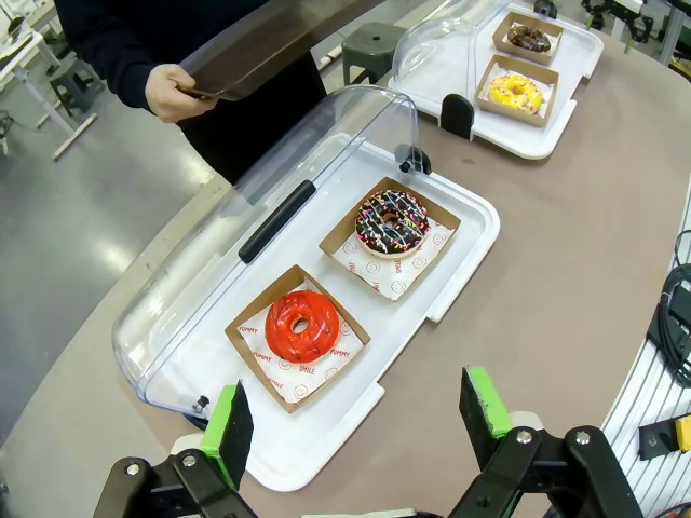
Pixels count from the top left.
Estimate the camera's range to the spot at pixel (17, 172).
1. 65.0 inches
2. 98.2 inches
2
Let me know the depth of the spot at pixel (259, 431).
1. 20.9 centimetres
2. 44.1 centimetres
2
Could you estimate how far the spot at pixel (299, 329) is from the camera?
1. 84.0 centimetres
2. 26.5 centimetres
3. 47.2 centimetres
3
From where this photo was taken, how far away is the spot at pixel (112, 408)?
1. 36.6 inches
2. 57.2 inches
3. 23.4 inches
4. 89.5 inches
2
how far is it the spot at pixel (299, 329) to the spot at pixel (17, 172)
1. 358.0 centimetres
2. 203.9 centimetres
1
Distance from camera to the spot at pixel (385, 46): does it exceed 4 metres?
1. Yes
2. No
2
